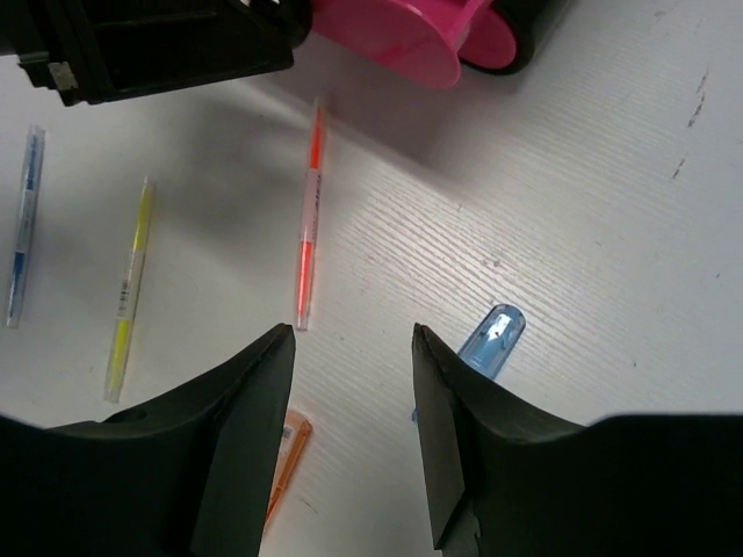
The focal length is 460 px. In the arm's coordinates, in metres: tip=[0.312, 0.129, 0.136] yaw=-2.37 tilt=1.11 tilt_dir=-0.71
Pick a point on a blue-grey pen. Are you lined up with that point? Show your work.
Blue-grey pen: at (35, 144)
Going straight down, the gripper lands at: (400, 358)
Gap right in the image ≈ -0.279 m
Gap up in the image ≈ 0.164 m
Image right, in the arm's axes = (cos(yaw), sin(yaw)) = (cos(-2.37), sin(-2.37)) = (-0.717, -0.697)
Image up, in the arm's axes = (-sin(yaw), cos(yaw)) = (0.697, -0.717)
Move = gap right · image right + gap up · image up = -0.279 · (-0.717, -0.697) + 0.164 · (0.697, -0.717) = (0.314, 0.077) m
Target = tip + move = (0.312, 0.129) + (0.314, 0.077) = (0.626, 0.206) m
Distance to move = √(0.314² + 0.077²) = 0.323 m
Lined up (within 0.02 m)? 0.323 ≥ 0.02, so no
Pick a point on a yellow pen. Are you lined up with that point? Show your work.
Yellow pen: at (132, 279)
Going straight down, the gripper lands at: (400, 358)
Gap right in the image ≈ -0.180 m
Gap up in the image ≈ 0.054 m
Image right, in the arm's axes = (cos(yaw), sin(yaw)) = (cos(-2.37), sin(-2.37)) = (-0.717, -0.697)
Image up, in the arm's axes = (-sin(yaw), cos(yaw)) = (0.697, -0.717)
Move = gap right · image right + gap up · image up = -0.180 · (-0.717, -0.697) + 0.054 · (0.697, -0.717) = (0.167, 0.087) m
Target = tip + move = (0.312, 0.129) + (0.167, 0.087) = (0.479, 0.216) m
Distance to move = √(0.167² + 0.087²) = 0.188 m
Lined up (within 0.02 m)? 0.188 ≥ 0.02, so no
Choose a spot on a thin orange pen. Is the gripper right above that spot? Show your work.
Thin orange pen: at (308, 234)
Going straight down, the gripper lands at: (400, 358)
Gap right in the image ≈ -0.056 m
Gap up in the image ≈ 0.077 m
Image right, in the arm's axes = (cos(yaw), sin(yaw)) = (cos(-2.37), sin(-2.37)) = (-0.717, -0.697)
Image up, in the arm's axes = (-sin(yaw), cos(yaw)) = (0.697, -0.717)
Move = gap right · image right + gap up · image up = -0.056 · (-0.717, -0.697) + 0.077 · (0.697, -0.717) = (0.094, -0.016) m
Target = tip + move = (0.312, 0.129) + (0.094, -0.016) = (0.406, 0.113) m
Distance to move = √(0.094² + (-0.016)²) = 0.095 m
Lined up (within 0.02 m)? 0.095 ≥ 0.02, so no
